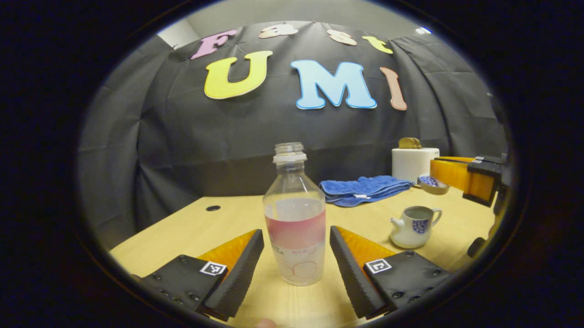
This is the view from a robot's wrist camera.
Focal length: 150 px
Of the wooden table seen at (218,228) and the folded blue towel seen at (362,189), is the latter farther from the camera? yes
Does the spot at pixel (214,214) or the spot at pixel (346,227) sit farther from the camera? the spot at pixel (214,214)
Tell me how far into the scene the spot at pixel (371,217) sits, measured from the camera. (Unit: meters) approximately 0.324 m
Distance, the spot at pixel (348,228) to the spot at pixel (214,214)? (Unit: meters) approximately 0.426 m
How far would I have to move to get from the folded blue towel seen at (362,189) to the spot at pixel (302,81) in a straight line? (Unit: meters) approximately 0.554 m
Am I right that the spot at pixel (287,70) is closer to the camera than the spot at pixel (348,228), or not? no
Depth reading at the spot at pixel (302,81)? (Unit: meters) approximately 0.526 m
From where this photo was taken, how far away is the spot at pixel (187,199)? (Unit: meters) approximately 0.574 m
